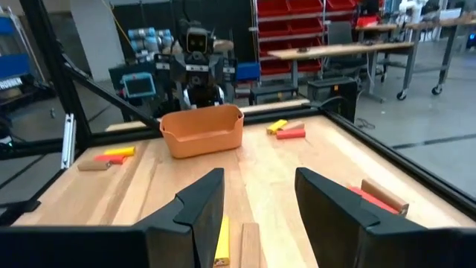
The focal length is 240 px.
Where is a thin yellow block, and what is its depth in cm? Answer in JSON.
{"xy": [128, 151], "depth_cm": 61.9}
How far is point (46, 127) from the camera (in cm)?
331.3
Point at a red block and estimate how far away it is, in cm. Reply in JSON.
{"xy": [293, 133], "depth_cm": 62.6}
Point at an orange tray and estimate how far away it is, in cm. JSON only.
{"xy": [202, 130], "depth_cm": 68.4}
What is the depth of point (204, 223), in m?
0.07
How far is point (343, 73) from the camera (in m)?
3.63
